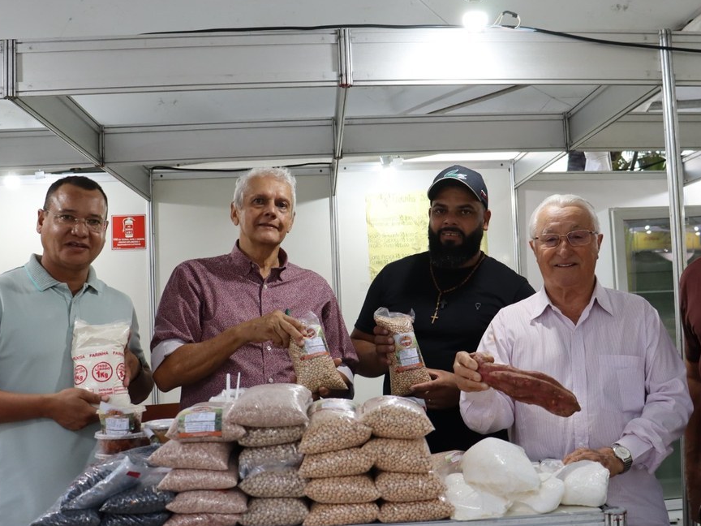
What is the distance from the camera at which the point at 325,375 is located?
2.01 metres

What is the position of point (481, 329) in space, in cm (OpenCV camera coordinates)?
(49, 25, 237)

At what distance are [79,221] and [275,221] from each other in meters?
0.63

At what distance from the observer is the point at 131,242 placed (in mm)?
4130

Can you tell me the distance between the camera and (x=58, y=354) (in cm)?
197

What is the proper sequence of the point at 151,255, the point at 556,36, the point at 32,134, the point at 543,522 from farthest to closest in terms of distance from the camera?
the point at 151,255, the point at 32,134, the point at 556,36, the point at 543,522

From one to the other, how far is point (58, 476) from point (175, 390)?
227 centimetres

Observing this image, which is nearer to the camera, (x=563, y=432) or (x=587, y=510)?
(x=587, y=510)

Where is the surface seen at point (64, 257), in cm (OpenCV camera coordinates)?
(-88, -2, 205)

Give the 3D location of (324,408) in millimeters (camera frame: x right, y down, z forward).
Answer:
(-54, 311, 1372)

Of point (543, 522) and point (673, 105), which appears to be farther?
point (673, 105)

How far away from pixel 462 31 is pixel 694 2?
6.02 feet

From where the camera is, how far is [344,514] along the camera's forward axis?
1.25 metres

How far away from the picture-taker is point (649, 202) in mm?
4203

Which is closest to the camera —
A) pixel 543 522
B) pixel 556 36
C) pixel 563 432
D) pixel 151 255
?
pixel 543 522

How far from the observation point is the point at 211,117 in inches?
162

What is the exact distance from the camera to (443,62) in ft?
6.80

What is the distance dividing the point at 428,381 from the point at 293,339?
487 millimetres

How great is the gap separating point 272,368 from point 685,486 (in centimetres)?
146

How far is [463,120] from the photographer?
3.13 m

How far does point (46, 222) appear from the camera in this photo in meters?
2.11

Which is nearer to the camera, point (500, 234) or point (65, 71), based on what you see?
point (65, 71)

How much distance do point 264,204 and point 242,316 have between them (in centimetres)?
40
